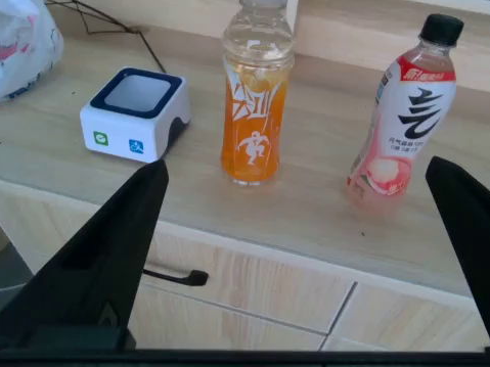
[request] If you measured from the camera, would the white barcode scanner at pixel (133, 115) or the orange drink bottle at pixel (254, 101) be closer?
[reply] the orange drink bottle
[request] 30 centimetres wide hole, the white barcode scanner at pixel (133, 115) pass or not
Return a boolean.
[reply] true
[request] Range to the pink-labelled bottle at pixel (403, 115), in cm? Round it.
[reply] about 28 centimetres
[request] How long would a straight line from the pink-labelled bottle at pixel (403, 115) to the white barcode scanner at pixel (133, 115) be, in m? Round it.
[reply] about 0.29 metres
